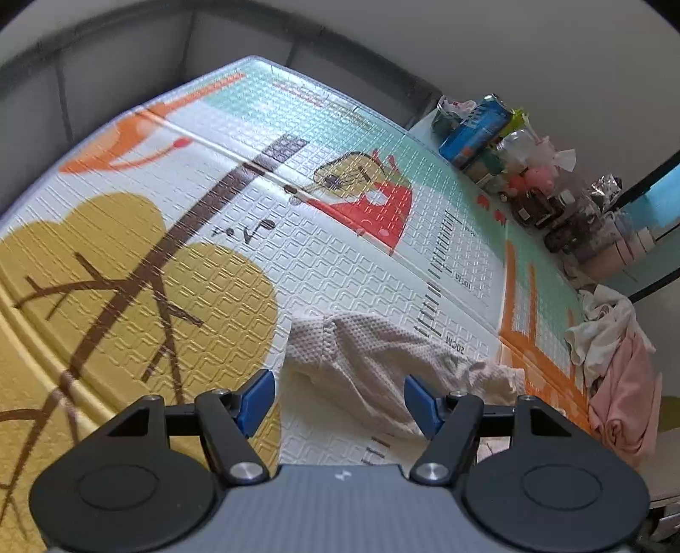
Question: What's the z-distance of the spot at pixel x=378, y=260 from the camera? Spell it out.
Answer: Three hundred twenty-nine millimetres

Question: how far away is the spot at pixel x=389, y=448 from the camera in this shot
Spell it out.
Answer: Two hundred forty-eight millimetres

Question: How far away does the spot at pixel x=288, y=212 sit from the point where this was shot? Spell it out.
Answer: Three hundred ten millimetres

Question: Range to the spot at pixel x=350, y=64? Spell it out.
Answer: One thousand three millimetres

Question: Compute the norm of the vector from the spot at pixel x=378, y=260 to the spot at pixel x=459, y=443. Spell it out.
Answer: Two hundred seventy-one millimetres

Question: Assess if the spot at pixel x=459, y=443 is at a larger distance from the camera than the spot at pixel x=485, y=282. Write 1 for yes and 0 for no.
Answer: 0

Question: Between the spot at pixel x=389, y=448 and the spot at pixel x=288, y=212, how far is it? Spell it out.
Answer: Two hundred forty-two millimetres

